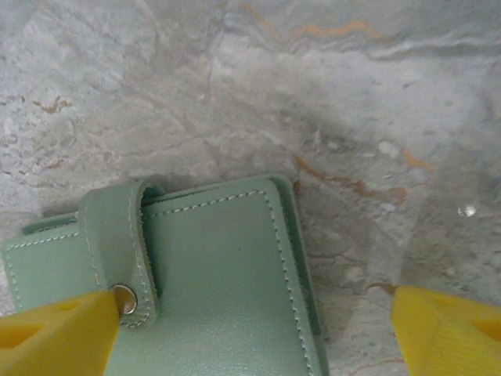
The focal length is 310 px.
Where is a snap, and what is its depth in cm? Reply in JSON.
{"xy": [123, 298], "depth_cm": 9.8}
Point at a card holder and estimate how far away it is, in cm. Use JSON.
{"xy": [211, 290], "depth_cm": 9.7}
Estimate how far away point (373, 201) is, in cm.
9.2
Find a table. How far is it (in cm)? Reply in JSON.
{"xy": [352, 94], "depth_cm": 8.7}
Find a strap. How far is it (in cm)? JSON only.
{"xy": [113, 235], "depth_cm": 9.7}
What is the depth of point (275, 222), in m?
0.091
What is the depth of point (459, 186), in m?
0.086
